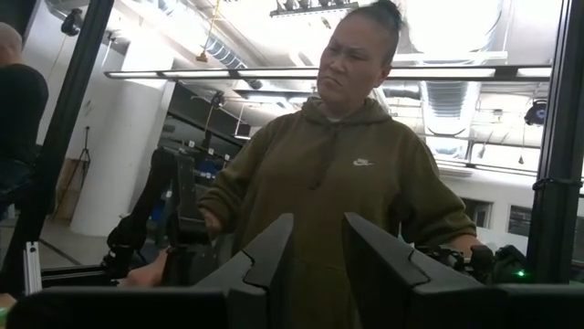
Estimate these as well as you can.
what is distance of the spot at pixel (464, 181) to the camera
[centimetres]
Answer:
448.3 cm
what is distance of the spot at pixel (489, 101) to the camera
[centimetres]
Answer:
344.2 cm
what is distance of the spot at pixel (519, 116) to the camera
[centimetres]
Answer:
351.4 cm
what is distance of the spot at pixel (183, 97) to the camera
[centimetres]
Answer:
515.2 cm
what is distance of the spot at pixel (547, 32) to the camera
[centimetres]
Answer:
215.1 cm
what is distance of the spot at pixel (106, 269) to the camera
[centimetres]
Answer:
81.5 cm
